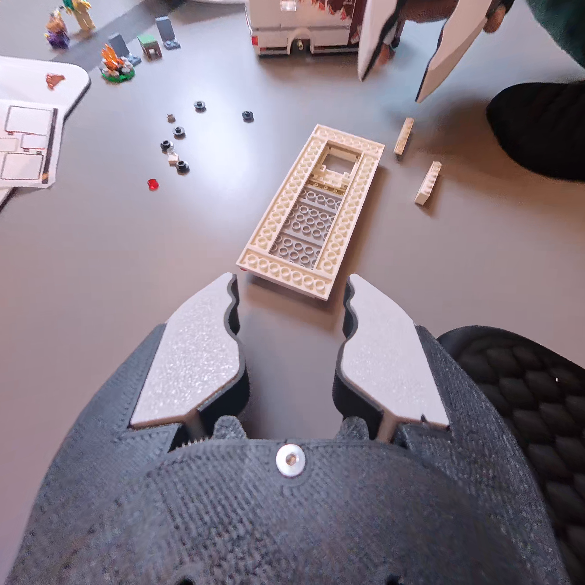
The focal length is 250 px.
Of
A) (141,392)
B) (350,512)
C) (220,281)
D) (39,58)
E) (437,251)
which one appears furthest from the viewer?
(39,58)

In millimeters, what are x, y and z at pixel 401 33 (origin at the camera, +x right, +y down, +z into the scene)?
(134, -318, 300)

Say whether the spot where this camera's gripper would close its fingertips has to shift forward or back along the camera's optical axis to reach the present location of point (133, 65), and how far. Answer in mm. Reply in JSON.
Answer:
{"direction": "forward", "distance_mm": 121}

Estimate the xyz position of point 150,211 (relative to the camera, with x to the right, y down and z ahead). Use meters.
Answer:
(-0.111, -0.063, 0.192)

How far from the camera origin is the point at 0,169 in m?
0.191

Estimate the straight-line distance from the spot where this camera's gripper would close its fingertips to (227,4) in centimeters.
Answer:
44.0

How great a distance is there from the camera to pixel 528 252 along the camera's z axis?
7.71 inches

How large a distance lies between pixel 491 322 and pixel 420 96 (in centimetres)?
19.1

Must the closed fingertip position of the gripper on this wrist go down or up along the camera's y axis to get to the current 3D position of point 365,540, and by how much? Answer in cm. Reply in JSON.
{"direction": "down", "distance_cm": 5.0}

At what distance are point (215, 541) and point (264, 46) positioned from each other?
0.400m

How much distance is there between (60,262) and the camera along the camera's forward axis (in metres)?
0.170

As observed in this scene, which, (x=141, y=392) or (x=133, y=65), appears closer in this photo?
(x=141, y=392)

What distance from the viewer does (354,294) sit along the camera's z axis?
10.9 cm

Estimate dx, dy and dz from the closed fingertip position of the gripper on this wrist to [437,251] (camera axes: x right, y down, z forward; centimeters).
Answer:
(11.4, -2.3, 4.8)

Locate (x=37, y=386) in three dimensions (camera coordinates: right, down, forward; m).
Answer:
(-0.144, 0.053, 0.139)

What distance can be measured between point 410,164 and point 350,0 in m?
0.196

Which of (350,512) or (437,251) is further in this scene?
(437,251)

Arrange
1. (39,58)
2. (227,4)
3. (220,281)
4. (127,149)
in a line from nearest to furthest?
(220,281)
(127,149)
(39,58)
(227,4)

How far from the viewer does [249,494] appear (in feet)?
0.148

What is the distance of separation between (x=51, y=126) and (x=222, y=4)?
0.986ft

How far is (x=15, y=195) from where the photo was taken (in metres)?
0.191

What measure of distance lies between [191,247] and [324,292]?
103 mm

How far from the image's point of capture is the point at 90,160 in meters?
0.209

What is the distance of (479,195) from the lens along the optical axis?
219 mm

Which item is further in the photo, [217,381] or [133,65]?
[133,65]

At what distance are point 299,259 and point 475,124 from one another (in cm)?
25.9

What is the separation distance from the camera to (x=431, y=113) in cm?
26.3
